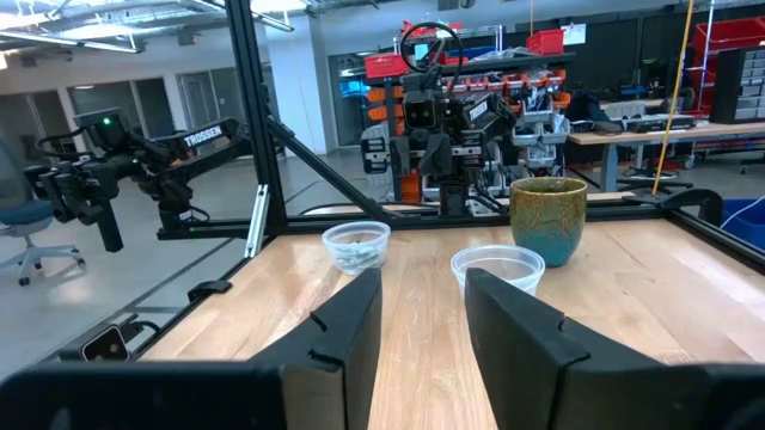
- how far is the cup seen at [548, 198] away from the gripper tips
A) 233 millimeters
B) 428 millimeters
- B)
